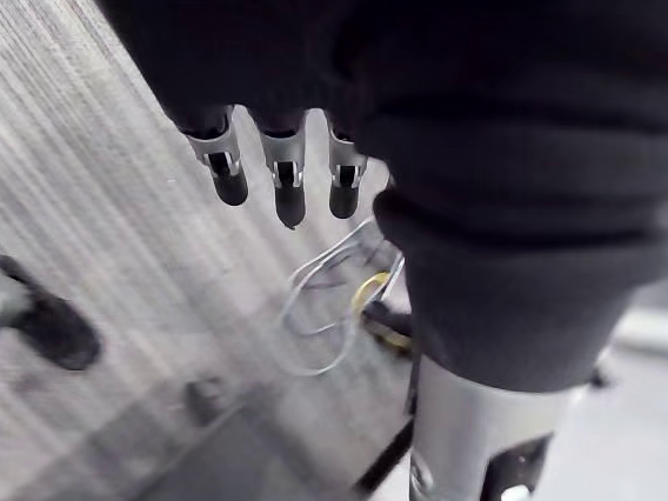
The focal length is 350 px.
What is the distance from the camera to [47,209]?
491 millimetres

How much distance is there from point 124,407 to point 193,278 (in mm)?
215

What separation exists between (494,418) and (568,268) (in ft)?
0.115

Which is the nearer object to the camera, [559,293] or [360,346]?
[559,293]

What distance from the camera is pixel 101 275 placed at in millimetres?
517

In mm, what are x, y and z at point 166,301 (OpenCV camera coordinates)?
(-265, 83, 557)

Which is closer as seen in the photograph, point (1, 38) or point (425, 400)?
point (425, 400)

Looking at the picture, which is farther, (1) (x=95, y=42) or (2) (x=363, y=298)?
(2) (x=363, y=298)

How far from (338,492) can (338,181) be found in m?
0.201

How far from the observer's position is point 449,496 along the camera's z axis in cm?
10.3

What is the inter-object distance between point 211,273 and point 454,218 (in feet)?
1.930

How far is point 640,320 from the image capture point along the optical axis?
68.6 centimetres

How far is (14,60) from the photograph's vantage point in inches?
18.85

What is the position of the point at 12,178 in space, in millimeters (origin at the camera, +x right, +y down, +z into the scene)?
(-428, -96, 473)

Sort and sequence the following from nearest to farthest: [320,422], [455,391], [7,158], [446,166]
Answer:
[446,166], [455,391], [7,158], [320,422]

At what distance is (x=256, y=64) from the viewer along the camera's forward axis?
73 millimetres

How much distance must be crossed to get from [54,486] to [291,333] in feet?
1.314

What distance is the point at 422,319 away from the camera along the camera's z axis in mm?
74

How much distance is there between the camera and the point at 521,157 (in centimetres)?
4.7

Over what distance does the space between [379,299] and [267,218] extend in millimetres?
301

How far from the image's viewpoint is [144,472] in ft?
1.727

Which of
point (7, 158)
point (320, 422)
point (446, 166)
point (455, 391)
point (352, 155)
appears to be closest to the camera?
point (446, 166)

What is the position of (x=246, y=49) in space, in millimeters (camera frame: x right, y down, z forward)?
(-17, -38, 70)
